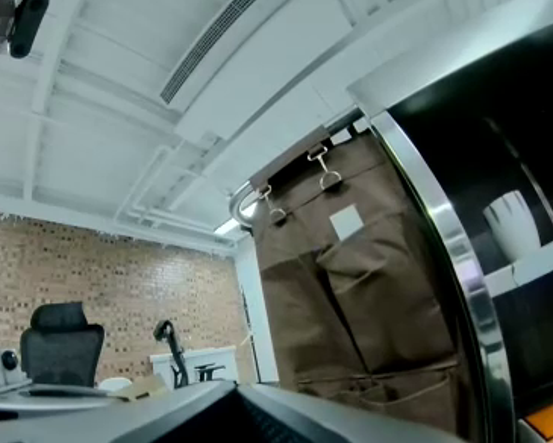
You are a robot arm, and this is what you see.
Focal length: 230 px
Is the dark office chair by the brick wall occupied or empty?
The office chair is empty.
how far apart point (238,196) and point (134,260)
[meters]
2.96
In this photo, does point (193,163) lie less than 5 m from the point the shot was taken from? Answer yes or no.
Yes
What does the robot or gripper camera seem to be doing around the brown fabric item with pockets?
It seems to be working near the hanging brown fabric item, though the exact task isn't clear.
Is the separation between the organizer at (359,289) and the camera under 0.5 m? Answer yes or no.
Yes
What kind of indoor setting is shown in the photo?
An office or lab-like room
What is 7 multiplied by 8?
7 multiplied by 8 is 56.
